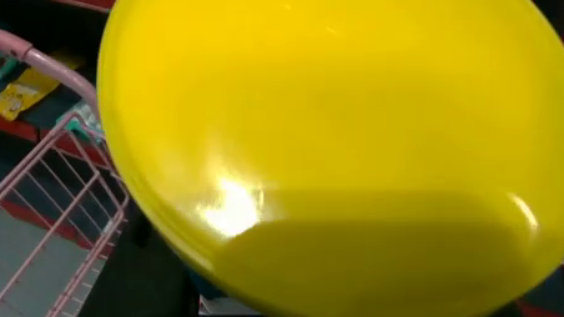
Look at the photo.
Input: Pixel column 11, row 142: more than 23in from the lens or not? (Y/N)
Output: Y
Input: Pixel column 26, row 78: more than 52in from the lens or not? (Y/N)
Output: N
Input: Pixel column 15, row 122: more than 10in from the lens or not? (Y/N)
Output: Y
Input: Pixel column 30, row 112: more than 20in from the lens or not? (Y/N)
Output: Y
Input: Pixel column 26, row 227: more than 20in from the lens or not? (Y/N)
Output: Y
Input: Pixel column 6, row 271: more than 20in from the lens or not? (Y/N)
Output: Y
